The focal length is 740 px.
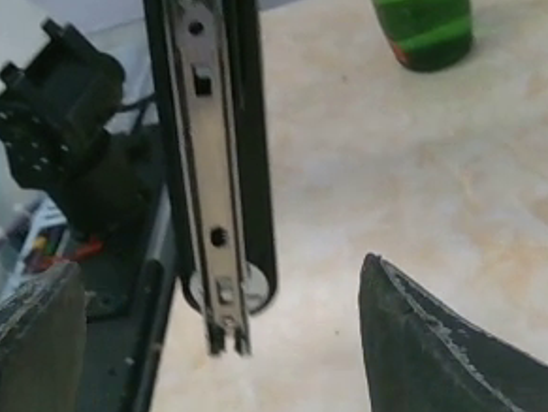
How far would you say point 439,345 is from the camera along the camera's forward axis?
0.101 metres

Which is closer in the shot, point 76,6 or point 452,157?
point 452,157

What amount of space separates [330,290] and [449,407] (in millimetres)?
352

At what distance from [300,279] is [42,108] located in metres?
0.189

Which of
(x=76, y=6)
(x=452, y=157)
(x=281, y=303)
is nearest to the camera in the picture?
(x=281, y=303)

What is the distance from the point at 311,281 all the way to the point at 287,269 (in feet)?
0.068

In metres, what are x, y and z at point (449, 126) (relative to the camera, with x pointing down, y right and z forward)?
(-0.054, 0.118, 0.505)

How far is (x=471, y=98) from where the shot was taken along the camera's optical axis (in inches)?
20.32

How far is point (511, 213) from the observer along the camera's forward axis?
1.425 feet

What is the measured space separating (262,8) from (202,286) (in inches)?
22.71

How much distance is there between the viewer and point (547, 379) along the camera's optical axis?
9.1 centimetres

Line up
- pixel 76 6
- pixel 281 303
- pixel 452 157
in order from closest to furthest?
pixel 281 303 < pixel 452 157 < pixel 76 6

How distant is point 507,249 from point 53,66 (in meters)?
0.294

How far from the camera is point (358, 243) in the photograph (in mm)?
461

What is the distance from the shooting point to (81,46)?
471 mm

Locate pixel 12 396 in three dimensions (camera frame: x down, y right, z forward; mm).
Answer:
(25, -34, 95)

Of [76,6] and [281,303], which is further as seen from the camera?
[76,6]

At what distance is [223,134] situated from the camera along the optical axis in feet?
0.684

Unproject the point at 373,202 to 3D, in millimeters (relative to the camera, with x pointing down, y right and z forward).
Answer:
(-3, 64, 481)

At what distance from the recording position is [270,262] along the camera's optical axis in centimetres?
26.0

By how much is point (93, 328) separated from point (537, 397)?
0.436 m

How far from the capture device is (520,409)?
3.15 inches
